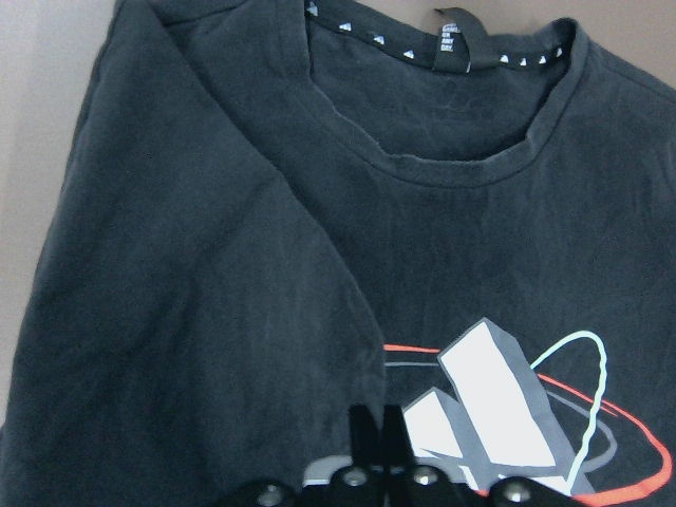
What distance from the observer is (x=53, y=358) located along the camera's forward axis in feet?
0.713

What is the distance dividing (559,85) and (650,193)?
10.7cm

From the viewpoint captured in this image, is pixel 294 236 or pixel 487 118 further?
pixel 487 118

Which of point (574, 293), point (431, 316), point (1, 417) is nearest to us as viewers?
point (1, 417)

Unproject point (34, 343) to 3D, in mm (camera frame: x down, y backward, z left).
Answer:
(38, -213, 132)

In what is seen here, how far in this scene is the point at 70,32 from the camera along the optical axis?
10.27 inches

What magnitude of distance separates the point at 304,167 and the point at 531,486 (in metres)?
0.214

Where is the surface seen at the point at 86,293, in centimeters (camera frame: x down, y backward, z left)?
(1.7, -22.8, 11.7)

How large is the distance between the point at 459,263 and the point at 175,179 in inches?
6.76

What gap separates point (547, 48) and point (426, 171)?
0.154 m

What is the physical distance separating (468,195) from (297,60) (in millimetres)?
135

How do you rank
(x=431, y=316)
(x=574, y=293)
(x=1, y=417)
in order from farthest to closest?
(x=574, y=293), (x=431, y=316), (x=1, y=417)

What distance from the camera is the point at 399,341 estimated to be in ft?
0.912

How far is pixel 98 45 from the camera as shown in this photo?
0.866 feet

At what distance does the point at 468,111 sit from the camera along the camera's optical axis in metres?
0.336

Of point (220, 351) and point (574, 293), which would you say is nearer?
point (220, 351)

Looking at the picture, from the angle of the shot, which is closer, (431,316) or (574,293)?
(431,316)

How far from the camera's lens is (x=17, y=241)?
227 millimetres

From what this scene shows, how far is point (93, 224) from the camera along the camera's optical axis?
0.231 meters

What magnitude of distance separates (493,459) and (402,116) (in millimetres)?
213

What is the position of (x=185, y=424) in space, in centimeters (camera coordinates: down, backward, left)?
(8.3, -24.3, 7.6)

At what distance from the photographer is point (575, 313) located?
1.046 feet

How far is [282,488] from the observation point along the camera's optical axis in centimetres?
10.5
